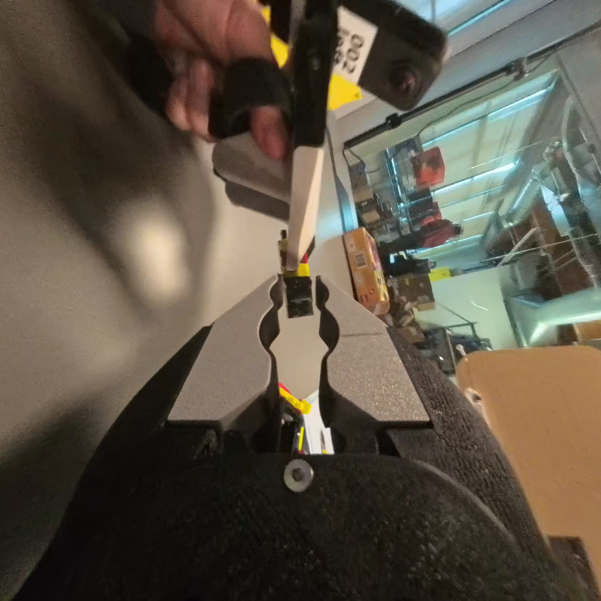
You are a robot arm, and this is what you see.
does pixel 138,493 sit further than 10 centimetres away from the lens No
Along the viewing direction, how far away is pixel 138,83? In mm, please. I'd estimate 150 millimetres.
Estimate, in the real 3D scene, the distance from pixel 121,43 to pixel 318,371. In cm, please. Just about 30.9 centimetres.
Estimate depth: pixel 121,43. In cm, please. 15.1 centimetres, roughly.
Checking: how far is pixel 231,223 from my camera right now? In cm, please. It's 20.9 centimetres away.
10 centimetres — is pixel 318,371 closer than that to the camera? No
